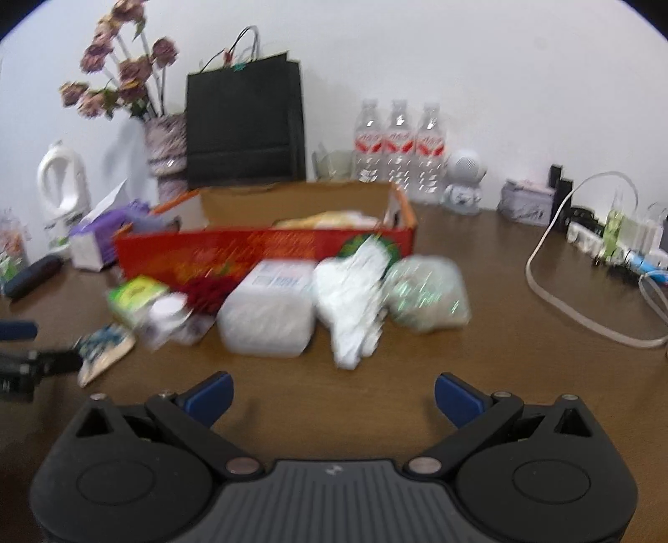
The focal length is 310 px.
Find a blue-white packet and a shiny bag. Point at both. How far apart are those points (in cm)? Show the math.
Blue-white packet: at (104, 346), depth ≈ 21.1 cm
Shiny bag: at (425, 292), depth ≈ 22.4 cm
Offset across the image ≈ 26.9 cm
Depth offset = 22.4 - 21.1 = 1.3 cm
Straight-line distance = √(offset across the image² + depth offset²) = √(26.9² + 1.3²) = 26.9 cm
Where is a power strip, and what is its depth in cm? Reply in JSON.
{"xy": [586, 238], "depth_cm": 41.9}
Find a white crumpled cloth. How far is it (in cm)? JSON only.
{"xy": [355, 301], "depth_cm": 22.5}
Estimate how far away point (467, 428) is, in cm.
6.9
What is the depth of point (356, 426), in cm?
17.3
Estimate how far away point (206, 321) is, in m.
0.26
